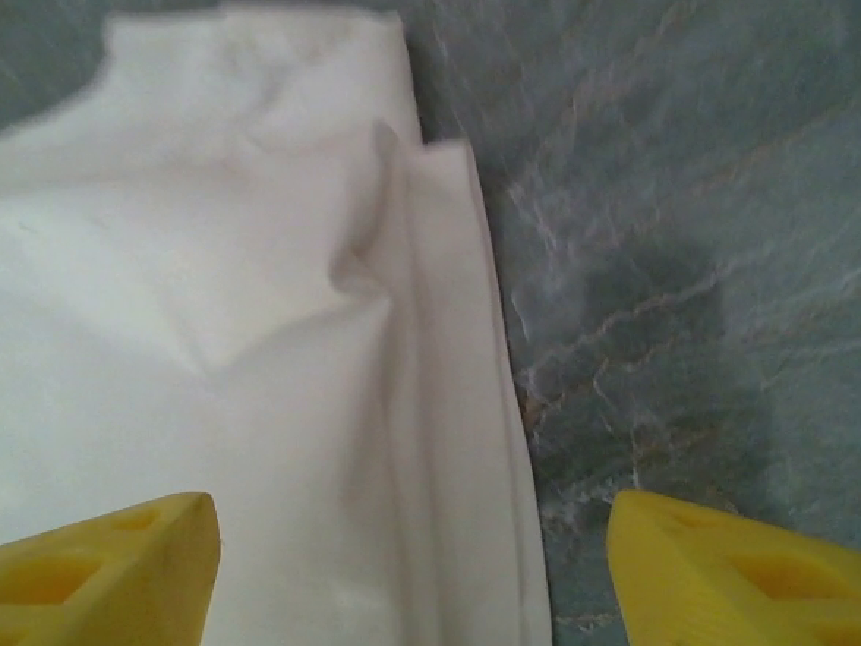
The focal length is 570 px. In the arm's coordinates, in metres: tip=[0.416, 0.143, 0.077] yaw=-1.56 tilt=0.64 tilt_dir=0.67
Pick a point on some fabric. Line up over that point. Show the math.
Fabric: pixel (217, 277)
Going straight down, the gripper lands at: (493, 458)
Gap right in the image ≈ -0.055 m
Gap up in the image ≈ 0.043 m
Image right, in the arm's axes = (cos(yaw), sin(yaw)) = (cos(-1.56), sin(-1.56)) = (0.011, -1.000)
Image up, in the arm's axes = (-sin(yaw), cos(yaw)) = (1.000, 0.011)
Move = gap right × image right + gap up × image up = -0.055 × (0.011, -1.000) + 0.043 × (1.000, 0.011) = (0.042, 0.055) m
New position = tip + move = (0.416, 0.143) + (0.042, 0.055) = (0.458, 0.198) m
Length of the move = √(0.042² + 0.055²) = 0.069 m
Already lined up (within 0.02 m)? 0.069 ≥ 0.02, so no
